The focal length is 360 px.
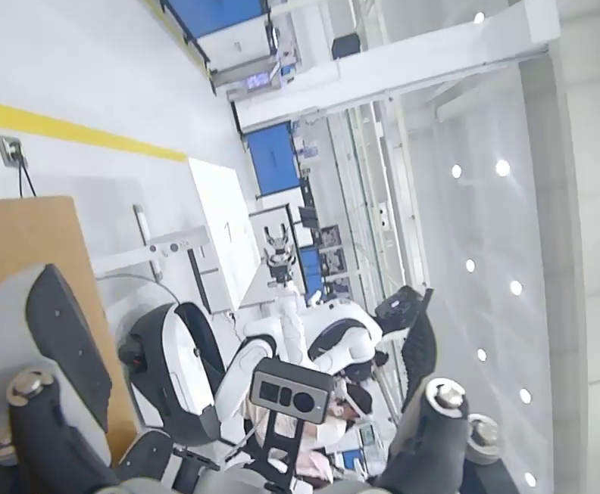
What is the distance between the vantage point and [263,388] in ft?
0.975

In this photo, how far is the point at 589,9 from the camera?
151.41 inches

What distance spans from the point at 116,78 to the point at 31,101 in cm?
99.9

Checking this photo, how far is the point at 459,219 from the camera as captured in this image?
6205 millimetres

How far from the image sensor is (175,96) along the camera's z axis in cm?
339.5

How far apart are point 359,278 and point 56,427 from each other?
656.2 centimetres

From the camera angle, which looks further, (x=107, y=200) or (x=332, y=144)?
(x=332, y=144)

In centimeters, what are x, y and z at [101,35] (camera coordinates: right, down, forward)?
(-122.6, -133.1, 215.0)

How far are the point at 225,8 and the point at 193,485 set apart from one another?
4.686 m

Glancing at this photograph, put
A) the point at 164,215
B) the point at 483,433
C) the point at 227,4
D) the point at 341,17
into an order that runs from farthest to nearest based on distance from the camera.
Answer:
the point at 341,17
the point at 227,4
the point at 164,215
the point at 483,433

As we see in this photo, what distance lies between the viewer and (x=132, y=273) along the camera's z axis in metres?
1.914

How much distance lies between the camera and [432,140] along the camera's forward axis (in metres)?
6.107

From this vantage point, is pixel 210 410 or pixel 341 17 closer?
pixel 210 410

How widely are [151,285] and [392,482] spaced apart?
222.1cm

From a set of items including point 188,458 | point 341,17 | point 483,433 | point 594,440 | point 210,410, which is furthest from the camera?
point 341,17

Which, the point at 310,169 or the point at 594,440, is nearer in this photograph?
the point at 594,440

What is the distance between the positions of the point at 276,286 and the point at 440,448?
136.9 centimetres

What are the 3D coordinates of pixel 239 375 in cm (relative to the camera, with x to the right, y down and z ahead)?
(-29.2, 63.9, 173.5)

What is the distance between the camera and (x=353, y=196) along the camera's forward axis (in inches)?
255.25

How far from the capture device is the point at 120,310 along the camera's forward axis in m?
1.694

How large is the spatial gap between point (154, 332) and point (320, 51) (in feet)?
17.991

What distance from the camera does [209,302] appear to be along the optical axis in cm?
308.3

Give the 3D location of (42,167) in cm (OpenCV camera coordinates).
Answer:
(-103.2, -33.0, 133.5)
